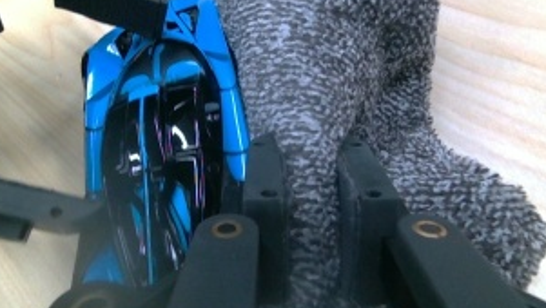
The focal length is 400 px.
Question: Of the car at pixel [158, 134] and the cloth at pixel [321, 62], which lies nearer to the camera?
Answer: In this photo, of the car at pixel [158, 134] and the cloth at pixel [321, 62], the one closer to the camera is the cloth.

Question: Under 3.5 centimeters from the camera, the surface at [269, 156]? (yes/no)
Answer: No

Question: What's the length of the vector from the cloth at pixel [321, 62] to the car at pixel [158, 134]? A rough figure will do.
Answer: The straight-line distance between the cloth at pixel [321, 62] and the car at pixel [158, 134] is 6 centimeters.

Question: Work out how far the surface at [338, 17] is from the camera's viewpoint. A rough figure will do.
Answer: Looking through the camera, the surface at [338, 17] is about 9 centimeters away.

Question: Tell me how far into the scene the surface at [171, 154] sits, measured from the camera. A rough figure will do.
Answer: The depth of the surface at [171, 154] is 12 centimeters.

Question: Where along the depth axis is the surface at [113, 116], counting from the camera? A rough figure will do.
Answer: In this image, the depth of the surface at [113, 116] is roughly 14 centimeters.

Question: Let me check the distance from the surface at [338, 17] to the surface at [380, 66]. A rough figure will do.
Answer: The surface at [338, 17] and the surface at [380, 66] are 2 centimeters apart.

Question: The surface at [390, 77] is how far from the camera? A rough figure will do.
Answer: From where the picture was taken, the surface at [390, 77] is about 10 centimeters away.

